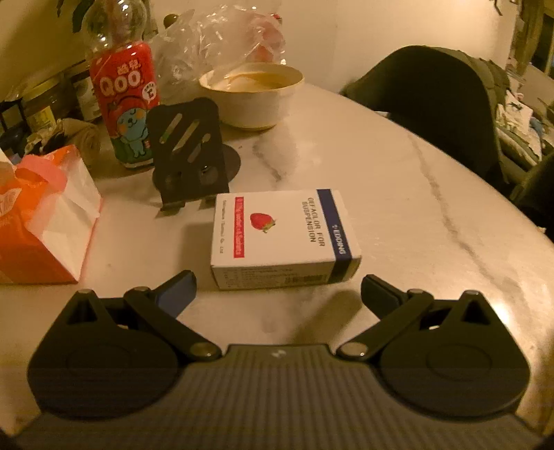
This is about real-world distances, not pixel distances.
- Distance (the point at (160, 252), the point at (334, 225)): 12.4 cm
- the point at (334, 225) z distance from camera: 15.7 cm
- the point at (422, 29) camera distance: 77.2 cm
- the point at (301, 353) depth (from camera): 6.1 cm
